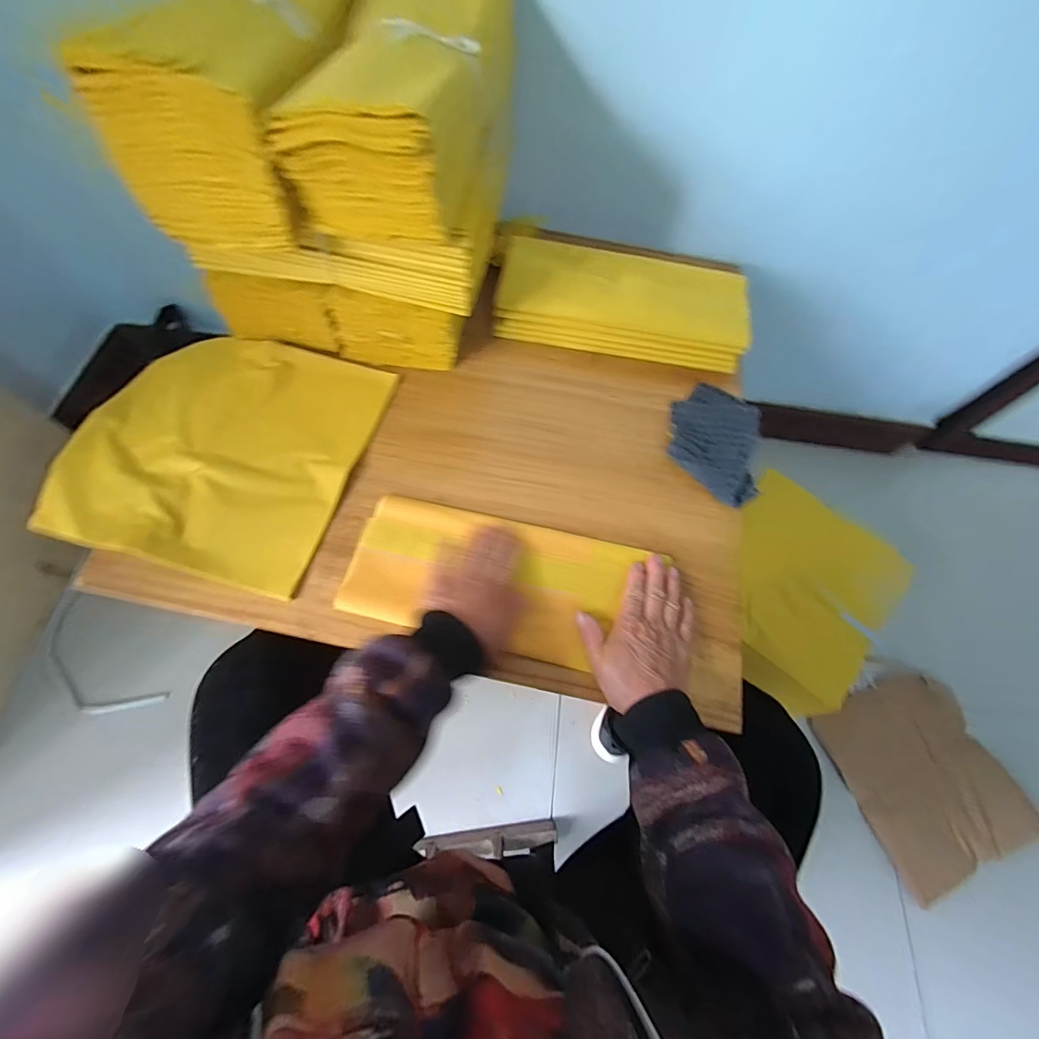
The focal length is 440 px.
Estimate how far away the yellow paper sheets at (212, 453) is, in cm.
51.1
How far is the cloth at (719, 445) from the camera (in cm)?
53.4
